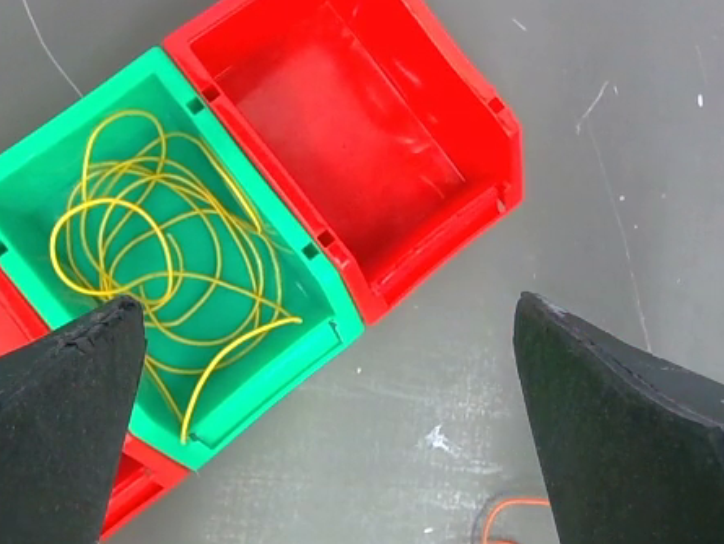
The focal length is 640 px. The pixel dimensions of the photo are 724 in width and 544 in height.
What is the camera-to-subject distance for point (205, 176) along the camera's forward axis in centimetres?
36.5

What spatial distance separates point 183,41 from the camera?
29.4cm

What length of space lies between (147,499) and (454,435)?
185 millimetres

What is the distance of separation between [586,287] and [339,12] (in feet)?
0.772

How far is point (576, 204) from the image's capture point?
0.419 metres

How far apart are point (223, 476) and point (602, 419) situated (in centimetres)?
31.4

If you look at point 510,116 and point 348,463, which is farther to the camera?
point 348,463

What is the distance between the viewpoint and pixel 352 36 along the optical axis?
388mm

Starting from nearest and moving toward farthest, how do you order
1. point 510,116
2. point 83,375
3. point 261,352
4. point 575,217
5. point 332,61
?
point 83,375 → point 510,116 → point 261,352 → point 332,61 → point 575,217

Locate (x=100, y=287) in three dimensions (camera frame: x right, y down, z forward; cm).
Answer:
(-14.8, 0.9, 35.1)

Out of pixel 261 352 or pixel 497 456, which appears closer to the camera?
pixel 261 352

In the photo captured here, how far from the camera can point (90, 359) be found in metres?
0.114

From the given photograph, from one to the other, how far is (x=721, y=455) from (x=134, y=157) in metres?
0.341

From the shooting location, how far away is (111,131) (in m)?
0.313

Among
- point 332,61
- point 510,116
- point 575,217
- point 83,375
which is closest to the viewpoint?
point 83,375

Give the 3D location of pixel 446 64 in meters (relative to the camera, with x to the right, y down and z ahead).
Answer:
(0.043, -0.107, 0.323)

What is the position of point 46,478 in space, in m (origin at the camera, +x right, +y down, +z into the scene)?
(-0.050, 0.032, 0.098)

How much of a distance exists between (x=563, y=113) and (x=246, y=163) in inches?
8.93

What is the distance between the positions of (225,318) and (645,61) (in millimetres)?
324

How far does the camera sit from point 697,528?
0.079 metres

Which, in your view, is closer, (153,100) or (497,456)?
(153,100)

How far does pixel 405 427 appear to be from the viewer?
1.307 ft

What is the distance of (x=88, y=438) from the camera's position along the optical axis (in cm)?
11.4
